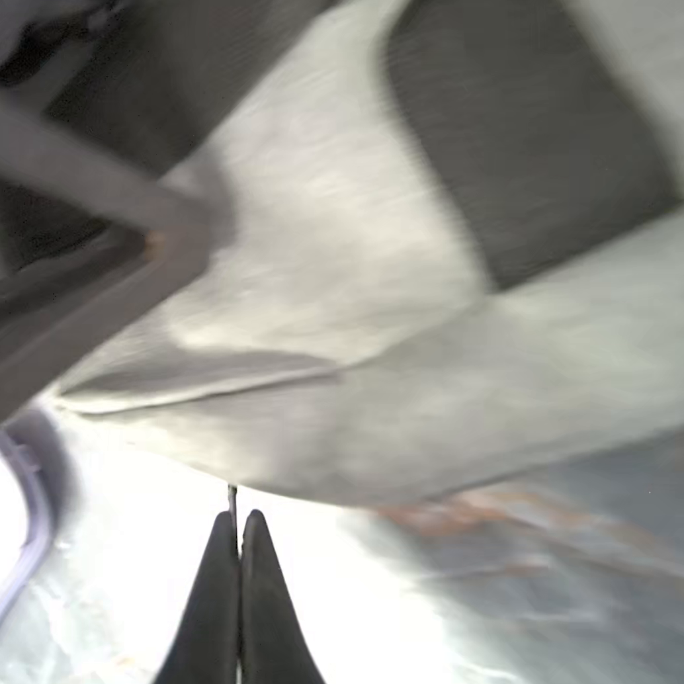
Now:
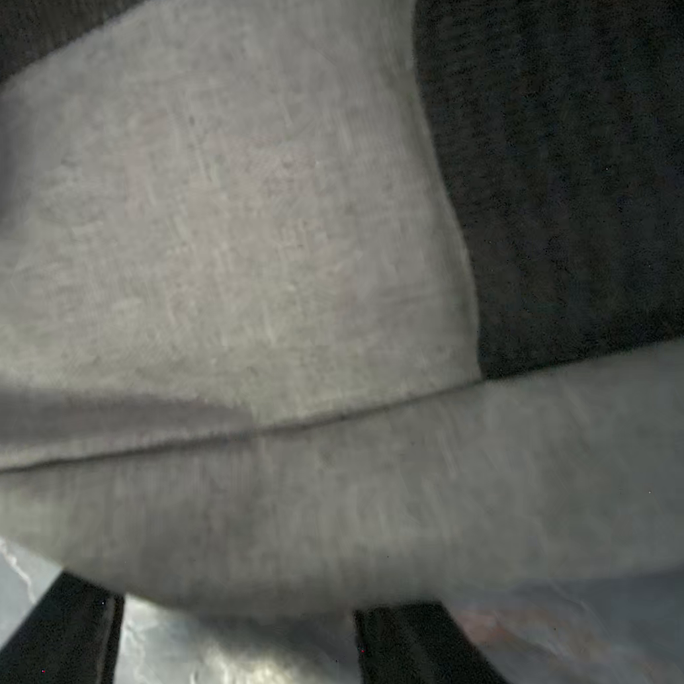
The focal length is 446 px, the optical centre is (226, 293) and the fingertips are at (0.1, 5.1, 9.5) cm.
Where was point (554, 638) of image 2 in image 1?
[539, 513]
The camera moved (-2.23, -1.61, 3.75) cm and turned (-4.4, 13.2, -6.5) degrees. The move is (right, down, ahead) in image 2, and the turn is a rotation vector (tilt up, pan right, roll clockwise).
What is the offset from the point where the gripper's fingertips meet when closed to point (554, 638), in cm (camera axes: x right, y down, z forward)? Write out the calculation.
Match in image 1: (539, 513)
Lens distortion: small
Without the rotation = (539, 513) rotated by (4.4, -13.2, 6.5) degrees = (378, 474)
Parallax in x = 378 - 554 = -176 px
Pixels from centre = 378 - 226 = 152 px
Depth = (focal length * move right - pixels from centre * move ahead) / parallax = (446 * (-2.23) - 152 * 3.75) / (-176) = (-994.58 - 570) / (-176) = -1564.58 / (-176) = 8.9 cm
Right of the camera: about 6.5 cm
Down from the camera: about 6.4 cm
Offset = (right, down, depth) - fingertips = (6.5, 6.4, 8.9) - (0.1, 5.1, 9.5) = (6.4, 1.3, -0.6) cm
Between the fingers? no
